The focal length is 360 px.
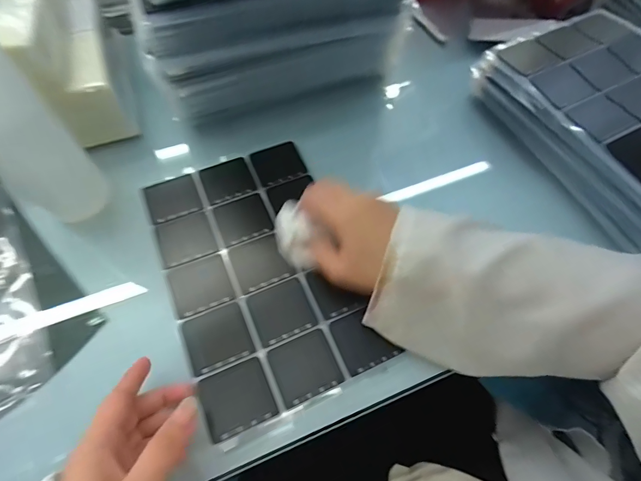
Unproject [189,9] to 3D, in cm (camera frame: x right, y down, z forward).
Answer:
(-12.4, -21.9, 34.4)

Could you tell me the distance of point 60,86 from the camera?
1.114ft

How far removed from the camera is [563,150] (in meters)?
0.374

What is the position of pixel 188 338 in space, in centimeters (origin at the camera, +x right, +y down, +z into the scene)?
(-11.4, 8.5, 31.4)

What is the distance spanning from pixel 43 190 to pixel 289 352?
265mm

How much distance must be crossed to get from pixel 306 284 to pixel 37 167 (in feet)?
0.833

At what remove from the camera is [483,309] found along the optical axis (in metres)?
0.280

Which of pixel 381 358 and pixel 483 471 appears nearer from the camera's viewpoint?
pixel 381 358

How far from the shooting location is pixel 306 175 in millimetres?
400

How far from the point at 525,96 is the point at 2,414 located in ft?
1.852

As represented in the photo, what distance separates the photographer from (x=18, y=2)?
0.322 metres

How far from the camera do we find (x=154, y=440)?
8.58 inches

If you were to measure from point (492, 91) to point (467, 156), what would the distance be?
207mm

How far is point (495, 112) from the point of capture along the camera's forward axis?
436mm

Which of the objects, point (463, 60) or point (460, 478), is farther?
point (463, 60)

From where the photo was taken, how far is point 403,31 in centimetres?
42.1

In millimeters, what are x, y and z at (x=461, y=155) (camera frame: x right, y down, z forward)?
(249, -149, 638)

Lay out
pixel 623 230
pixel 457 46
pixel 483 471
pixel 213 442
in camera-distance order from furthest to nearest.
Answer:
pixel 457 46
pixel 483 471
pixel 623 230
pixel 213 442

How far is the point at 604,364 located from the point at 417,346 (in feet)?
0.469

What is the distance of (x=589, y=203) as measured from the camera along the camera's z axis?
1.211 ft

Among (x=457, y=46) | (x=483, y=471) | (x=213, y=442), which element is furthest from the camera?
(x=457, y=46)

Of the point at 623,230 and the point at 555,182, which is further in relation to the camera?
the point at 555,182

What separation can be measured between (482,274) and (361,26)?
30.6cm
